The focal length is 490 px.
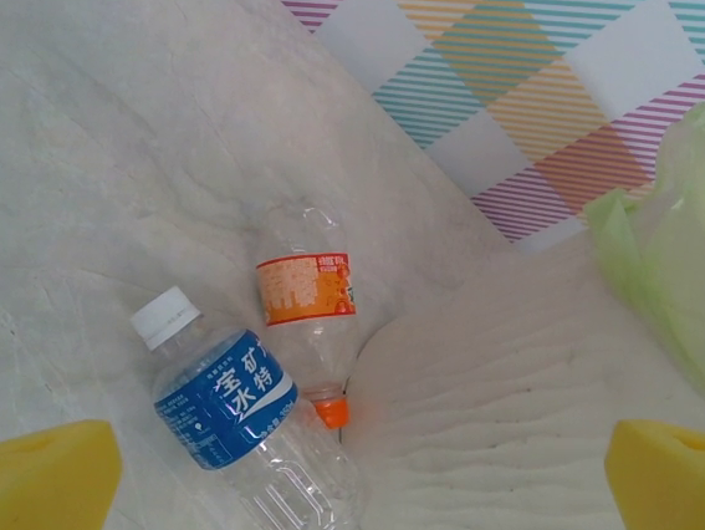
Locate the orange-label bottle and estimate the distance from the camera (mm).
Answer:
(305, 288), 311 mm

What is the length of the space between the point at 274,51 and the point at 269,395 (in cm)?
32.3

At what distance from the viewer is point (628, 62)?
43.7cm

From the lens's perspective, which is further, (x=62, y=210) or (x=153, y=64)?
(x=153, y=64)

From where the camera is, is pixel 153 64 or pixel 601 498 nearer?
pixel 601 498

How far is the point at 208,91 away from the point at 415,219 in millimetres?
230

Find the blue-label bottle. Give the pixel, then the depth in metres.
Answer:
(225, 398), 0.237 metres

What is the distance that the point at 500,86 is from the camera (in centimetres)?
48.7

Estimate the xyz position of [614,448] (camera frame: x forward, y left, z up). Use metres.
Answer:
(0.091, -0.050, -0.035)

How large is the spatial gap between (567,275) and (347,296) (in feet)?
0.457

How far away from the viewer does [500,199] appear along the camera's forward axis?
1.923 ft

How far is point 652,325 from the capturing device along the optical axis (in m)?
0.191

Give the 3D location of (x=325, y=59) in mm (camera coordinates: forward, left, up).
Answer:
(487, 27, 207)

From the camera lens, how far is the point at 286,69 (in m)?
0.442

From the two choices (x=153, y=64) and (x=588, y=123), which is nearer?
(x=153, y=64)

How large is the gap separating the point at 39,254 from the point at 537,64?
44.0cm

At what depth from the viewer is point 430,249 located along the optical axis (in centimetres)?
49.4

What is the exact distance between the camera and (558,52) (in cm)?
44.8

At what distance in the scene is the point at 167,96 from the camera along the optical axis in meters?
0.347
